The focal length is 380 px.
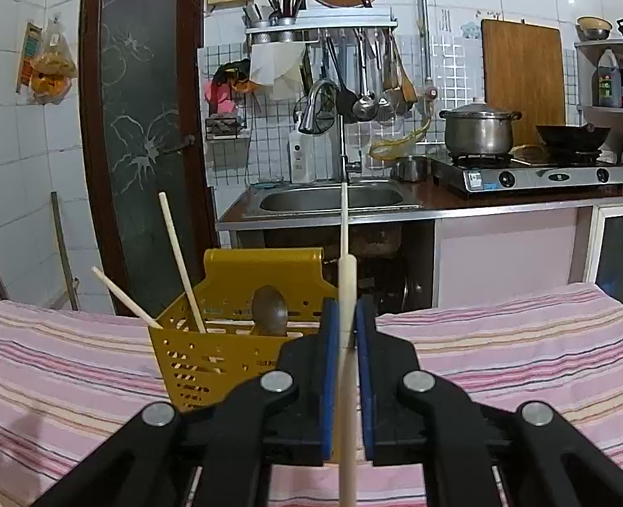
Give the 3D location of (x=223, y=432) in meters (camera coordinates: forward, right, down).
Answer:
(0.068, -0.018, 0.035)

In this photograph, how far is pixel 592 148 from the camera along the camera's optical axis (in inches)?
43.06

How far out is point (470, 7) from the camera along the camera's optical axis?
129.0 cm

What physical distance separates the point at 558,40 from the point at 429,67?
693mm

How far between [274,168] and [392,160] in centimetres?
48.3

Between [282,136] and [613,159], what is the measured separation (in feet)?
5.115

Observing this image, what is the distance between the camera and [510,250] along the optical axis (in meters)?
1.107

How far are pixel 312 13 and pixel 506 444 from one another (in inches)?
61.72

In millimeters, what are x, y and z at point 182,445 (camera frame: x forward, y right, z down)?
(69, -27, 40)

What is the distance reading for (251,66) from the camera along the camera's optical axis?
49.39 inches

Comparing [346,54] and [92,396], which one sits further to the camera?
[346,54]

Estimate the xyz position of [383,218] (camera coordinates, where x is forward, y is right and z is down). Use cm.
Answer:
(101.8, 19.2, -9.4)

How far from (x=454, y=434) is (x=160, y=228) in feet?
5.826

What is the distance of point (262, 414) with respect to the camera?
74 mm

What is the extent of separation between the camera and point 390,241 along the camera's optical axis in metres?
1.151

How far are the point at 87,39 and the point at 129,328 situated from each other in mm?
1584

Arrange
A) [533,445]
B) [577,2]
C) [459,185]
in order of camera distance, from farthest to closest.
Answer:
[577,2]
[459,185]
[533,445]

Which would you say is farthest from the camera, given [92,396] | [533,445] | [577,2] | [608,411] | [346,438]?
[577,2]

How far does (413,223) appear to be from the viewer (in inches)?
45.86

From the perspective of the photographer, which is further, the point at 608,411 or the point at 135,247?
the point at 135,247

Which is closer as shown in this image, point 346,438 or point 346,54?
point 346,438

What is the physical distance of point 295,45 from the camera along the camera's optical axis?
1281mm

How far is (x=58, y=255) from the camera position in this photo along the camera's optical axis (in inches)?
64.69
